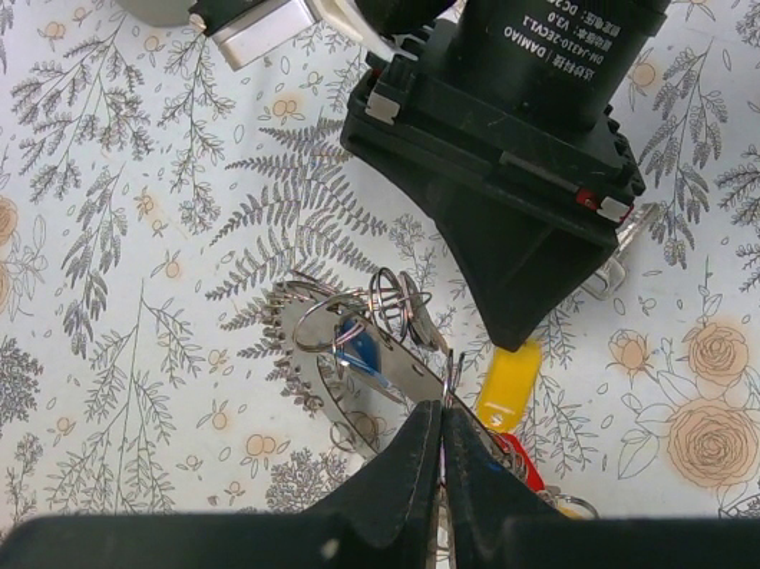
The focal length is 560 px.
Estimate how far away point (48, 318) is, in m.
0.320
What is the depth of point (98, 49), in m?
0.328
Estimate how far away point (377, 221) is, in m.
0.290
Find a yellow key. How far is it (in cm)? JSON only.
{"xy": [508, 386], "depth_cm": 26.8}
